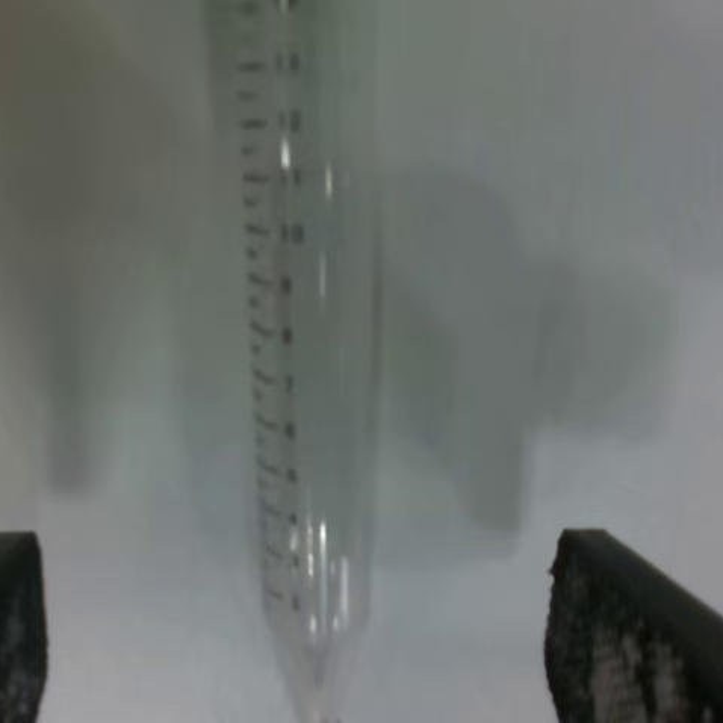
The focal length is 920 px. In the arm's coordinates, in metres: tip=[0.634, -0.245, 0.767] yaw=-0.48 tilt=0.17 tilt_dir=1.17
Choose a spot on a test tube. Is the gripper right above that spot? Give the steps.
Test tube: pixel (304, 377)
Where the gripper would land: (281, 523)
Gap right in the image ≈ 0.003 m
Gap up in the image ≈ 0.023 m
Image right, in the arm's axes = (cos(yaw), sin(yaw)) = (cos(-0.48), sin(-0.48)) = (0.887, -0.462)
Image up, in the arm's axes = (-sin(yaw), cos(yaw)) = (0.462, 0.887)
Move = gap right × image right + gap up × image up = 0.003 × (0.887, -0.462) + 0.023 × (0.462, 0.887) = (0.013, 0.019) m
Target = tip + move = (0.634, -0.245) + (0.013, 0.019) = (0.647, -0.226) m
Length of the move = √(0.013² + 0.019²) = 0.023 m
Lined up (within 0.02 m)? 0.023 ≥ 0.02, so no
